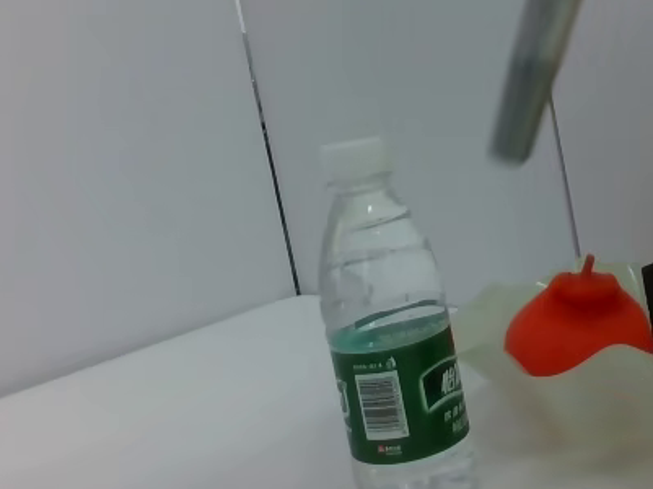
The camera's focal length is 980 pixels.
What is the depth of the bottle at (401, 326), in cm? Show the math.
Real span ≈ 5.7 cm
Edges: (329, 341), (447, 318)
Apparent span = √((447 − 329)² + (341 − 318)²) = 120 px
Distance = focal length × real span / apparent span = 980 × 5.7 / 120 = 46.5 cm
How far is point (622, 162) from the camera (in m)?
0.675
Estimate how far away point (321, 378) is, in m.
0.707
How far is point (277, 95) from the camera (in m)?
0.983
